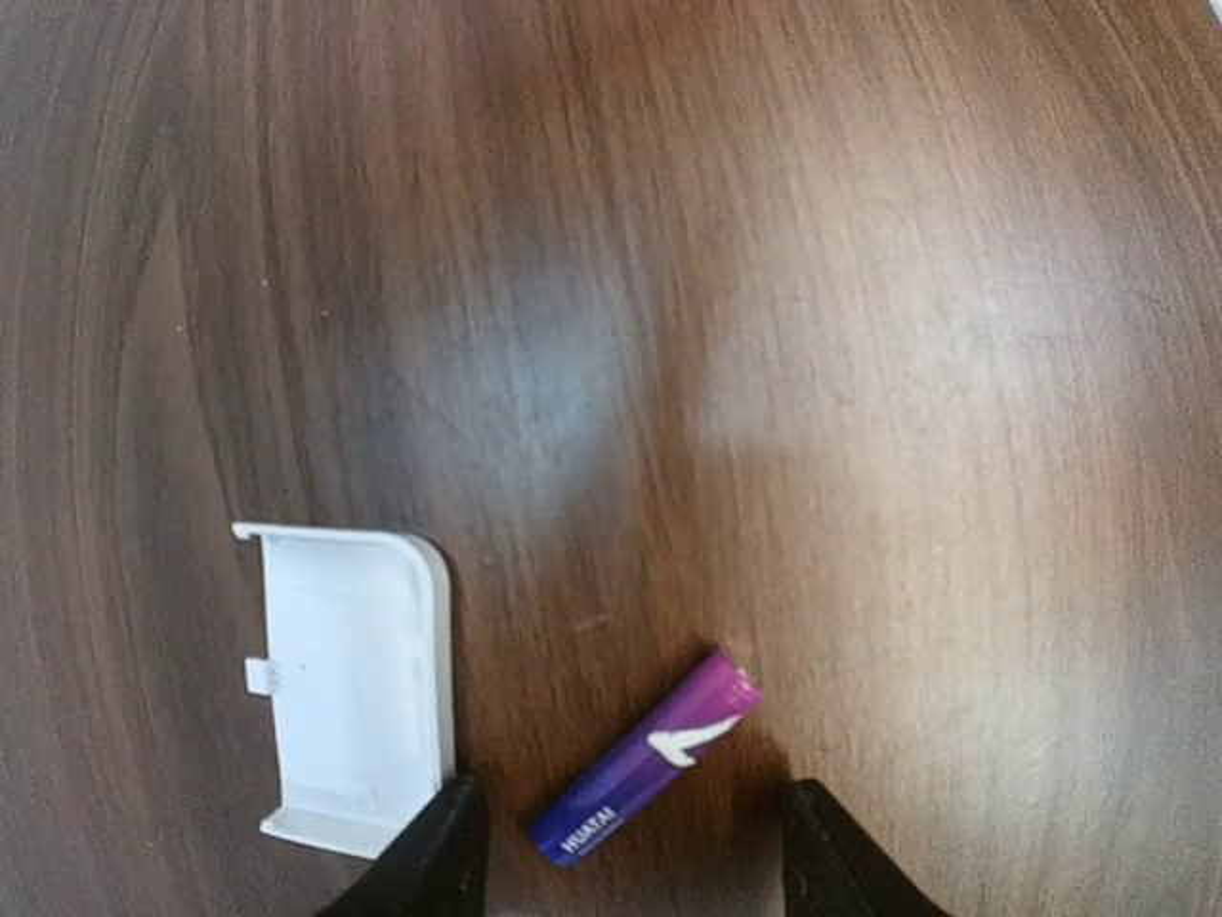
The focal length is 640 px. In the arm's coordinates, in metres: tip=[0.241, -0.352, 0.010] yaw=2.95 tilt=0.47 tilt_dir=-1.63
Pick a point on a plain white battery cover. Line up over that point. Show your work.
Plain white battery cover: at (354, 673)
Where the gripper would land: (634, 810)
Offset right in the image ≈ -0.046 m
Offset up in the image ≈ 0.021 m
Image right, in the arm's axes = (cos(yaw), sin(yaw)) = (cos(2.95), sin(2.95)) = (-0.982, 0.190)
Image up, in the arm's axes = (-sin(yaw), cos(yaw)) = (-0.190, -0.982)
Move = offset right × image right + offset up × image up = -0.046 × (-0.982, 0.190) + 0.021 × (-0.190, -0.982) = (0.041, -0.029) m
Target = tip + move = (0.241, -0.352) + (0.041, -0.029) = (0.282, -0.381) m
Distance to move = √(0.041² + (-0.029)²) = 0.050 m
Lined up before moving (within 0.02 m)? 0.050 ≥ 0.02, so no
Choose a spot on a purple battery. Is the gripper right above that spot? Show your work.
Purple battery: at (718, 696)
Where the gripper would land: (634, 810)
Offset right in the image ≈ 0.013 m
Offset up in the image ≈ 0.021 m
Image right, in the arm's axes = (cos(yaw), sin(yaw)) = (cos(2.95), sin(2.95)) = (-0.982, 0.190)
Image up, in the arm's axes = (-sin(yaw), cos(yaw)) = (-0.190, -0.982)
Move = offset right × image right + offset up × image up = 0.013 × (-0.982, 0.190) + 0.021 × (-0.190, -0.982) = (-0.017, -0.018) m
Target = tip + move = (0.241, -0.352) + (-0.017, -0.018) = (0.224, -0.370) m
Distance to move = √((-0.017)² + (-0.018)²) = 0.025 m
Lined up (within 0.02 m)? 0.025 ≥ 0.02, so no
